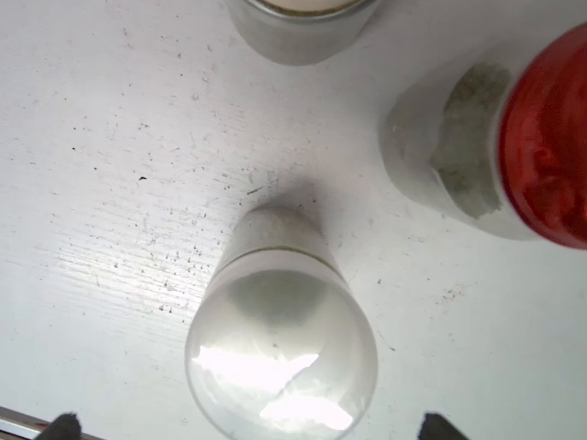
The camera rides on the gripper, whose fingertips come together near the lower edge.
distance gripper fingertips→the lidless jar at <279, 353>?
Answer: 0.026m
